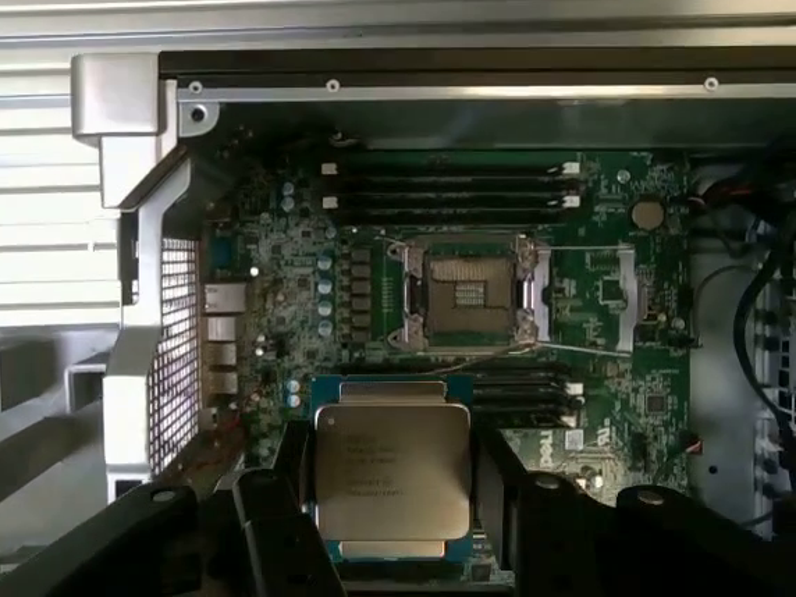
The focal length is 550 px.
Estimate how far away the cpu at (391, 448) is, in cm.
13.3
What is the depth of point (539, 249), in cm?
34.5
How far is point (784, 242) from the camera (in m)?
0.300
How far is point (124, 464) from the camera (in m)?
0.201
